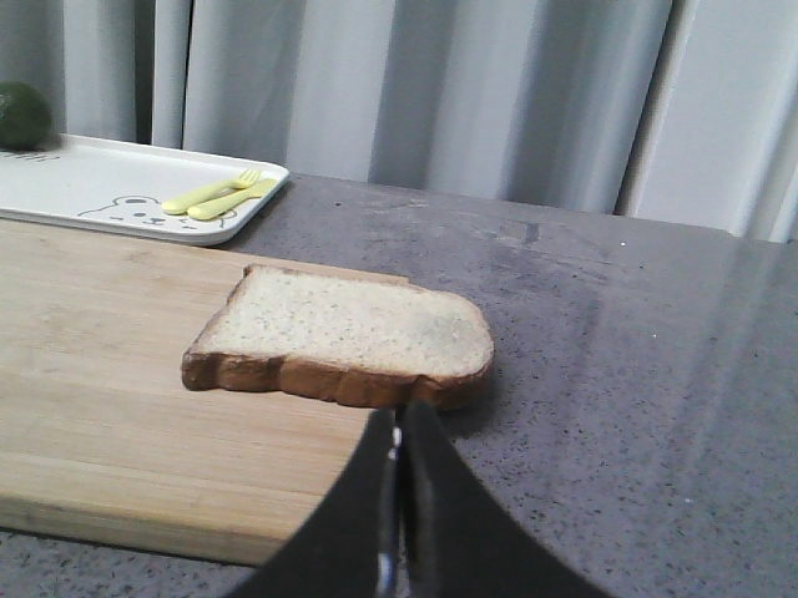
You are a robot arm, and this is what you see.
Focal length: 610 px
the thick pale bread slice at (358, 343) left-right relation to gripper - Left
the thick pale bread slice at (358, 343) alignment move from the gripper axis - Left by 2 cm / down by 6 cm
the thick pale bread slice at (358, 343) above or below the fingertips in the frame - Above
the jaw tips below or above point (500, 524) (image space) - Above
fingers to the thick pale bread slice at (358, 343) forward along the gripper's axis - 16 cm
